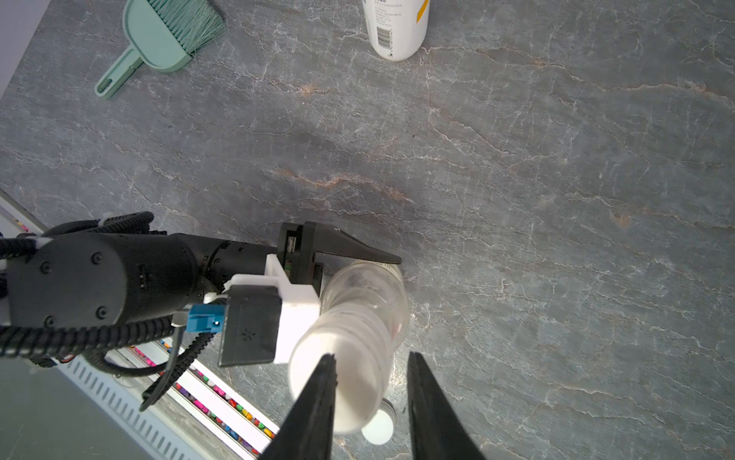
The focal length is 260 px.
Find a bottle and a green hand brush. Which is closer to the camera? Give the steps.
Bottle: pixel (396, 20), depth ~ 24.1 cm
Green hand brush: pixel (167, 27), depth ~ 33.7 cm
Comparison: 24.1 < 33.7
Closer: bottle
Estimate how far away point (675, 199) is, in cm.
26.9
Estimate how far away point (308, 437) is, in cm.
6.0
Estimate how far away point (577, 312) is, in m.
0.276
